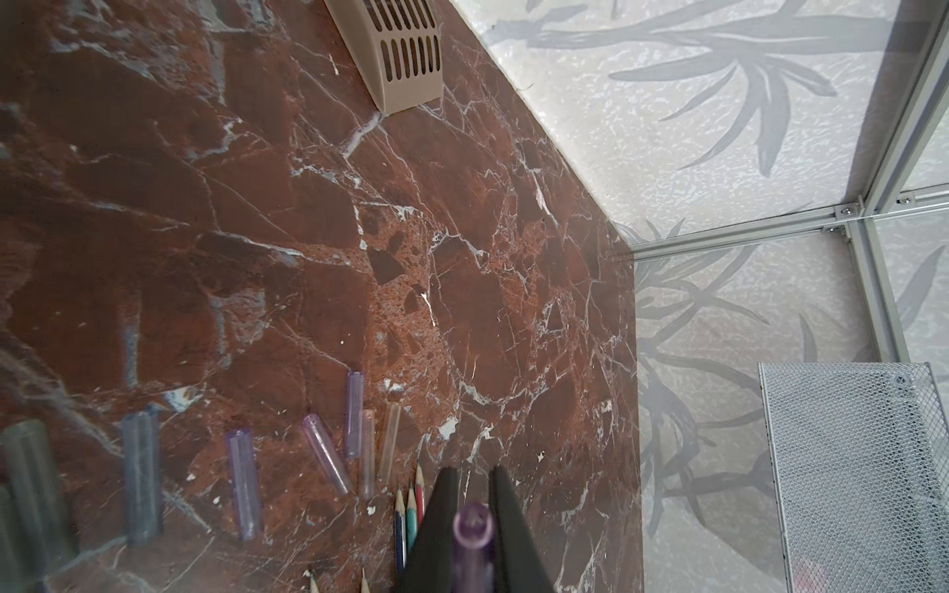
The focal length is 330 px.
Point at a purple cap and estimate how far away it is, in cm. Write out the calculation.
Location: (314, 431)
Edges: (307, 415), (346, 493)
Size in the image = √((346 − 307)² + (493 − 415)²) = 87 px
Real size ≈ 5.3 cm
Depth = focal length × real size ÷ size in the image = 330 × 5.3 ÷ 87 = 20.1 cm
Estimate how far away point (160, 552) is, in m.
0.136
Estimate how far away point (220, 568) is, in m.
0.150
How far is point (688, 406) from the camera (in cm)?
69.3
